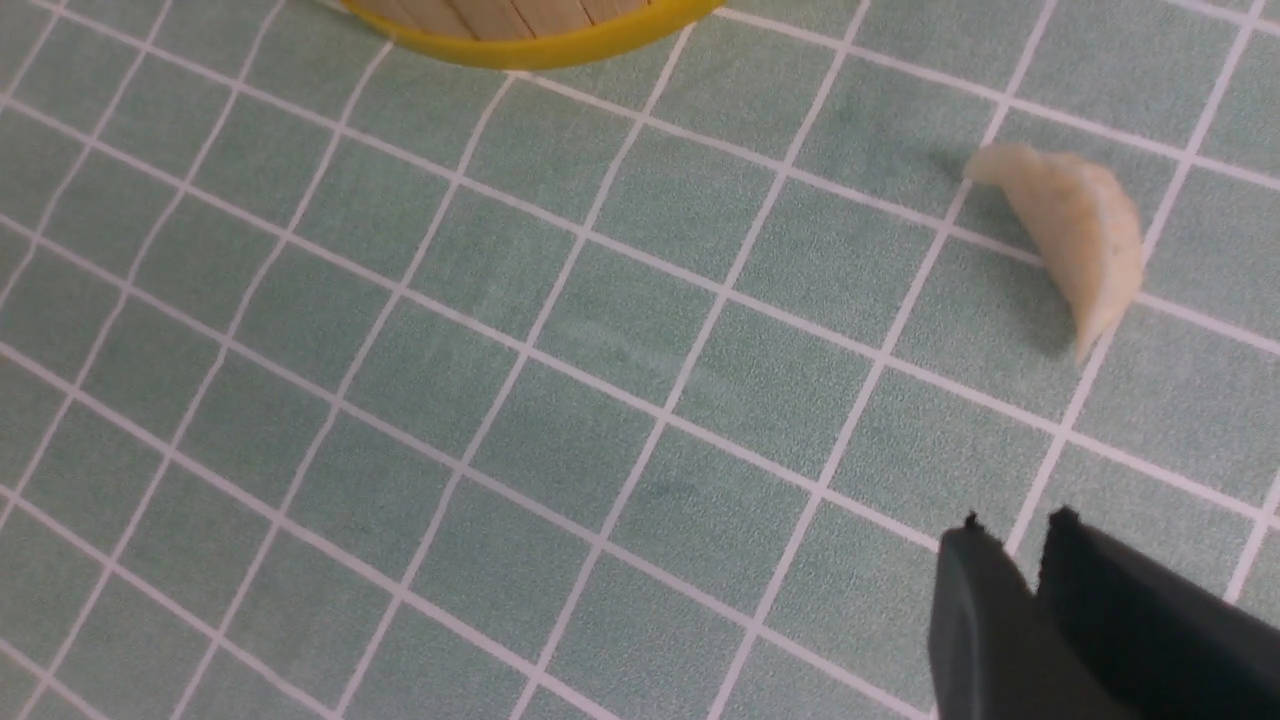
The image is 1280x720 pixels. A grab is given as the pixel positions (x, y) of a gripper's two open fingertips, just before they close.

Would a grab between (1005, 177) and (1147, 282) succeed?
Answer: No

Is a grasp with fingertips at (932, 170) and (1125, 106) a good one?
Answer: No

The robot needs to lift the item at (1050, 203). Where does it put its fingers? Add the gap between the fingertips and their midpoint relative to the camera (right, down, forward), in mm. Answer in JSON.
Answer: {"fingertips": [[993, 269], [1156, 186]], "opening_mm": 45, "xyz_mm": [109, -39, 240]}

